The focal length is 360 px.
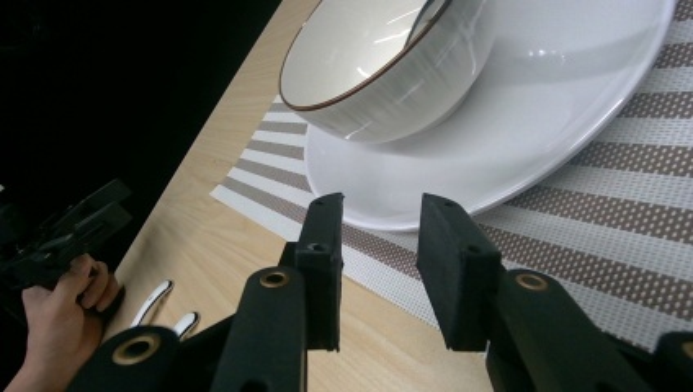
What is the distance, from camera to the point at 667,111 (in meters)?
0.128

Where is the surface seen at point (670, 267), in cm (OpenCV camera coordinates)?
(9.9, 2.2, 10.7)

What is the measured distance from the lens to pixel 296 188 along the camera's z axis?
0.880ft

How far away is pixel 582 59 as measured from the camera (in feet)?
0.512

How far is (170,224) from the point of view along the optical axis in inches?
16.42

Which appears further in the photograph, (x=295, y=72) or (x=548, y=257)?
(x=295, y=72)

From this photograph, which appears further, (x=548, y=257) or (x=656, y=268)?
(x=548, y=257)

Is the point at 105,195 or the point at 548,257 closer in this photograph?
the point at 548,257

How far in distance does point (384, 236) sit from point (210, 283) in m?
0.175

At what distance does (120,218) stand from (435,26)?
34.2 cm

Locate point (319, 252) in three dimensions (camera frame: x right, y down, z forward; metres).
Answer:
(-0.005, 0.012, 0.073)

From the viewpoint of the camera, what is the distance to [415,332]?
0.501 feet

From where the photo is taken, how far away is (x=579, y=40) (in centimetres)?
16.2

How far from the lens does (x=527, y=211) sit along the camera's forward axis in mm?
145

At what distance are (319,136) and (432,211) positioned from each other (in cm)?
16.8

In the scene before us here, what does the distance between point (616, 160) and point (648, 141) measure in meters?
0.011

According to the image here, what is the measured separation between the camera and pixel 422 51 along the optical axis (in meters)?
0.130

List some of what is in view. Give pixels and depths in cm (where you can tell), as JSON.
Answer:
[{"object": "plate", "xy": [523, 123], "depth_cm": 16.1}, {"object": "bowl", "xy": [384, 66]}]
